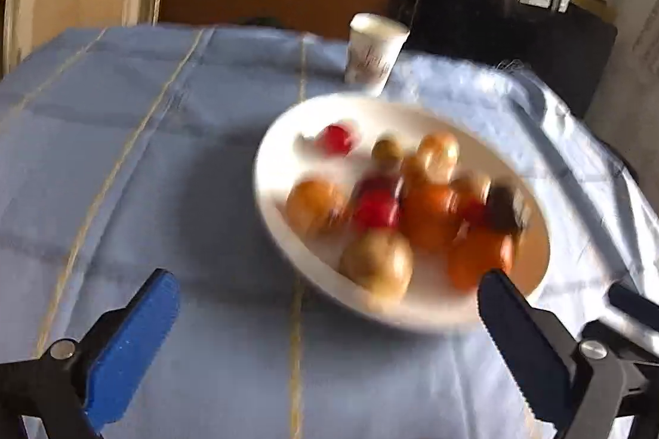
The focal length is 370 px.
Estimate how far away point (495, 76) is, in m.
0.607
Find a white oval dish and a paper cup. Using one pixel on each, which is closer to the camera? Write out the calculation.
White oval dish: at (285, 148), depth ≈ 29.6 cm
Paper cup: at (378, 37), depth ≈ 40.9 cm
Depths: 29.6 < 40.9
Answer: white oval dish
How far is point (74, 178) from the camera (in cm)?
25.2
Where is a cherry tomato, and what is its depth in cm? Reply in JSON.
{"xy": [338, 140], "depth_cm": 32.9}
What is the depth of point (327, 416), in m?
0.169
